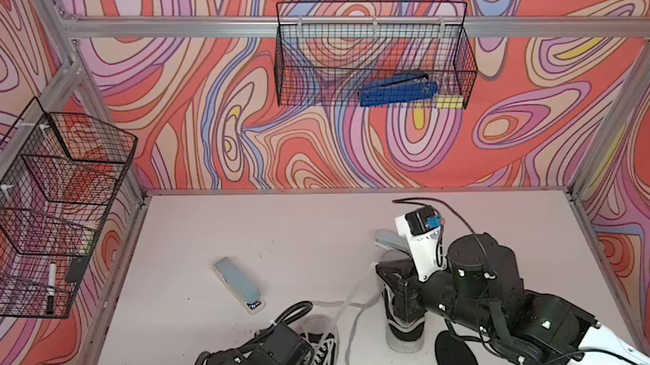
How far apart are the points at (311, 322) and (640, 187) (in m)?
0.777
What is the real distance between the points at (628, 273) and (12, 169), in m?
1.251
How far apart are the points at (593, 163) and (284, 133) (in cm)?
79.3
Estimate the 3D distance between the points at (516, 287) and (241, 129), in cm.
81.5
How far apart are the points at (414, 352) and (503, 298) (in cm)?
45.0
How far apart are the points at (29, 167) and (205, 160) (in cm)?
45.5
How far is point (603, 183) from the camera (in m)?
1.155
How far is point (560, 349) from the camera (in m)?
0.474
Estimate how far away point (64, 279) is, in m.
0.741
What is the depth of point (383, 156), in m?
1.192
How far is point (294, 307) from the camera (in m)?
0.702
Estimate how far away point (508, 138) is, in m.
1.152
